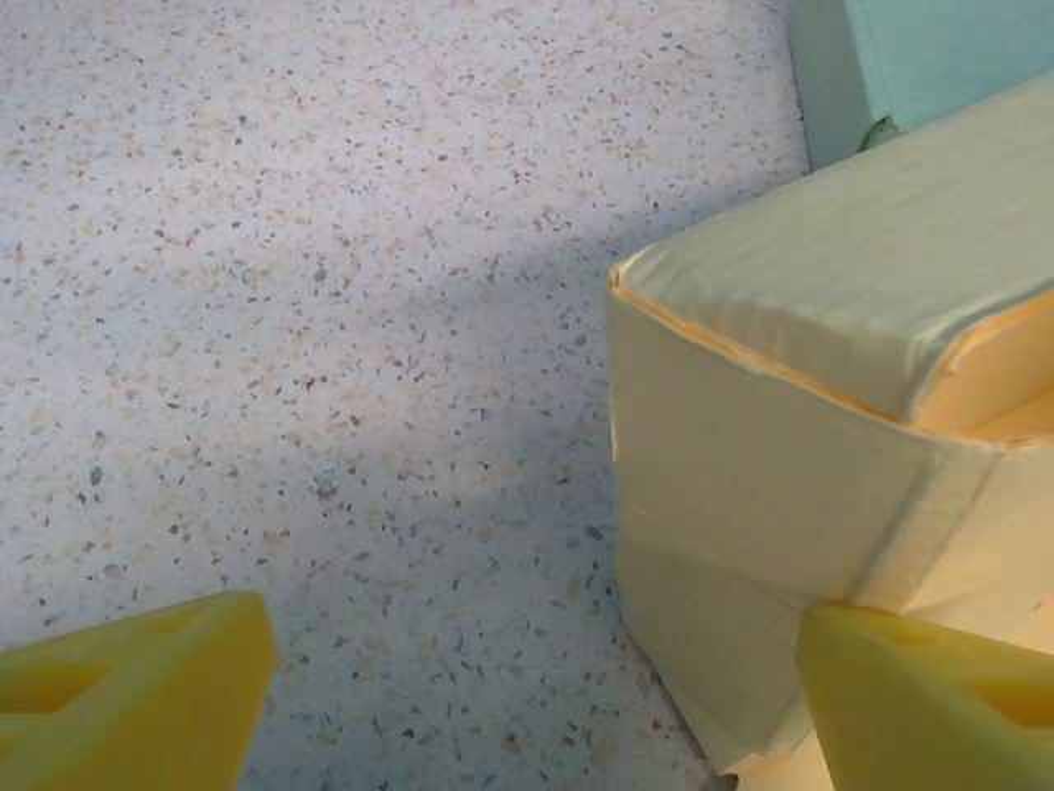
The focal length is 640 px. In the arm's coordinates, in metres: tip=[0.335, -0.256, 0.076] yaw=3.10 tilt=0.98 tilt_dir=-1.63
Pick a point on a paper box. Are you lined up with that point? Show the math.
Paper box: at (832, 353)
Spot straight below the gripper: (530, 675)
Error right in the image ≈ 0.032 m
Error up in the image ≈ 0.023 m
Image right, in the arm's axes = (cos(yaw), sin(yaw)) = (cos(3.10), sin(3.10)) = (-0.999, 0.042)
Image up, in the arm's axes = (-sin(yaw), cos(yaw)) = (-0.042, -0.999)
Move = error right · image right + error up · image up = 0.032 · (-0.999, 0.042) + 0.023 · (-0.042, -0.999) = (-0.033, -0.022) m
New position = tip + move = (0.335, -0.256) + (-0.033, -0.022) = (0.302, -0.278) m
Distance to move = √((-0.033)² + (-0.022)²) = 0.040 m
Lined up (within 0.02 m)? 0.040 ≥ 0.02, so no
